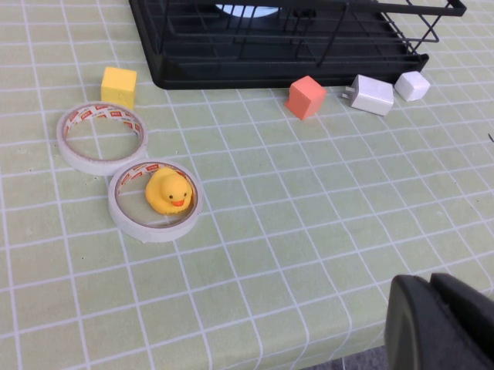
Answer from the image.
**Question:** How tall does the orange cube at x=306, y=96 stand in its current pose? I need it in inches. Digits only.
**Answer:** 1.5

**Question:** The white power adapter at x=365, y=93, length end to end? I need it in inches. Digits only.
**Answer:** 2.7

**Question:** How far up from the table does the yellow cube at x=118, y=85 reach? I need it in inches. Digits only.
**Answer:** 1.5

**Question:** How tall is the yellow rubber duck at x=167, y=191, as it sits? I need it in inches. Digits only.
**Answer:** 1.5

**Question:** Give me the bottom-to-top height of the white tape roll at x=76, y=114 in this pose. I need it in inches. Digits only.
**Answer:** 0.7

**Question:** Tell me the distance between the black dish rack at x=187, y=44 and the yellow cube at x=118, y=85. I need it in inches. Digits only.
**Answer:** 4.9

